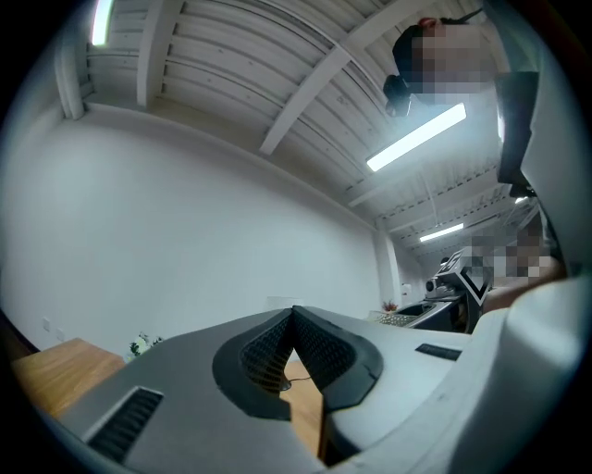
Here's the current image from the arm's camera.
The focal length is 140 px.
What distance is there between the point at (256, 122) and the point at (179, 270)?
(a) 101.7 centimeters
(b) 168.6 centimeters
b

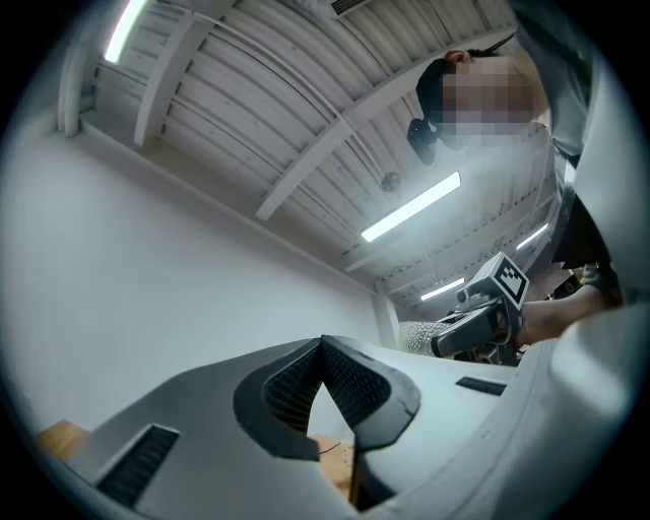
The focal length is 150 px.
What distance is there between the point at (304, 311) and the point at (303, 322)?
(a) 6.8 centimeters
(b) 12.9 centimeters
b

